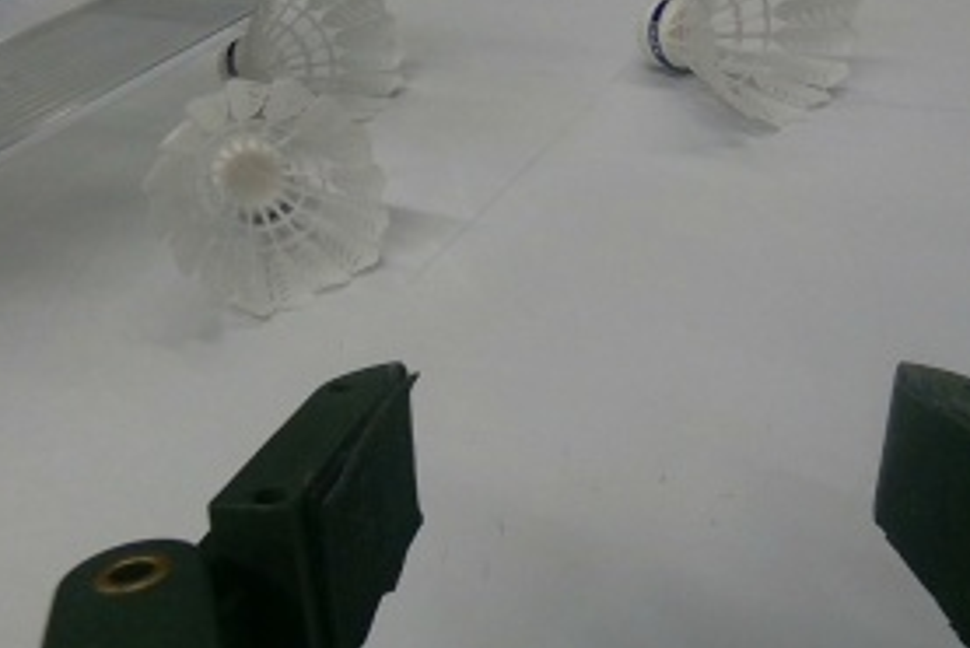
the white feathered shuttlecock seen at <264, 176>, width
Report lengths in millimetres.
~61 millimetres
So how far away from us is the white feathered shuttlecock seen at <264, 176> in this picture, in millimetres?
~213 millimetres
